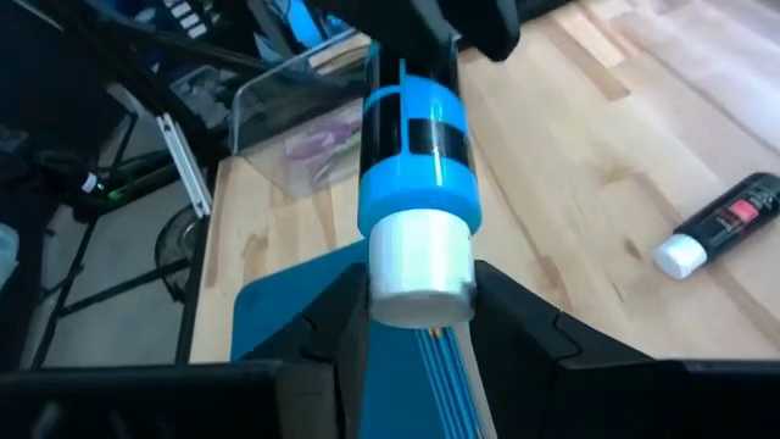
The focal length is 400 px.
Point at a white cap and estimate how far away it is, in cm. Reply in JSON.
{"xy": [421, 257], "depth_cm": 8.9}
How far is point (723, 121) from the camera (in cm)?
35.9
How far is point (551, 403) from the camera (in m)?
0.063
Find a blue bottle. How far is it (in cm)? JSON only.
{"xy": [418, 209], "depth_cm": 9.6}
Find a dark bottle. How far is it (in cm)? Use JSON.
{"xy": [746, 207], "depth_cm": 28.0}
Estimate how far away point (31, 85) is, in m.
2.463
